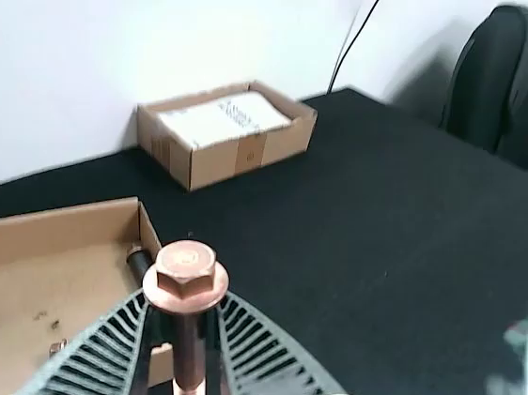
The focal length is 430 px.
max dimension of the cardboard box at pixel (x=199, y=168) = 21.1 centimeters
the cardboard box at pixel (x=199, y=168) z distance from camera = 44.8 centimeters
